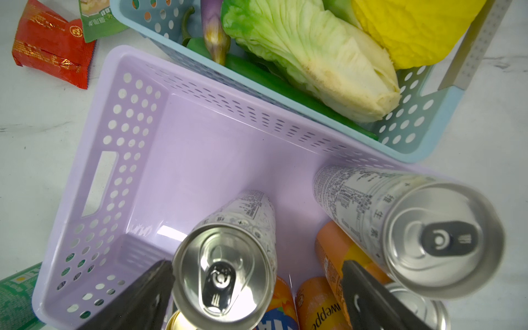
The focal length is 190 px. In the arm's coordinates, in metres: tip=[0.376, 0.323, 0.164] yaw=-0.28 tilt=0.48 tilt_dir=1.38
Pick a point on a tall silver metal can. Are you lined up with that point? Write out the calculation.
Tall silver metal can: at (225, 274)
Going straight down, the gripper lands at: (259, 269)
Error right in the image: about -0.017 m
Error up in the image: about -0.002 m
Image right, in the arm's axes = (cos(yaw), sin(yaw)) = (cos(-0.28), sin(-0.28)) = (0.961, -0.276)
Image up, in the arm's axes = (-sin(yaw), cos(yaw)) = (0.276, 0.961)
Move = error right * image right + error up * image up = -0.017 * (0.961, -0.276) + (-0.002) * (0.276, 0.961) = (-0.017, 0.003) m
New position = tip + move = (0.376, 0.323) + (-0.017, 0.003) = (0.359, 0.326) m
Length of the move = sqrt((-0.017)^2 + 0.003^2) = 0.017 m
Lined up (within 0.02 m)? 0.017 < 0.02, so yes
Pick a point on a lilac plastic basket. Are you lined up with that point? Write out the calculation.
Lilac plastic basket: at (114, 160)
Going straight down, the gripper lands at: (259, 269)
Error right in the image: about -0.163 m
Error up in the image: about 0.056 m
Image right, in the arm's axes = (cos(yaw), sin(yaw)) = (cos(-0.28), sin(-0.28)) = (0.961, -0.276)
Image up, in the arm's axes = (-sin(yaw), cos(yaw)) = (0.276, 0.961)
Move = error right * image right + error up * image up = -0.163 * (0.961, -0.276) + 0.056 * (0.276, 0.961) = (-0.141, 0.099) m
New position = tip + move = (0.376, 0.323) + (-0.141, 0.099) = (0.235, 0.422) m
Length of the move = sqrt((-0.141)^2 + 0.099^2) = 0.172 m
Lined up (within 0.02 m)? 0.172 >= 0.02, so no
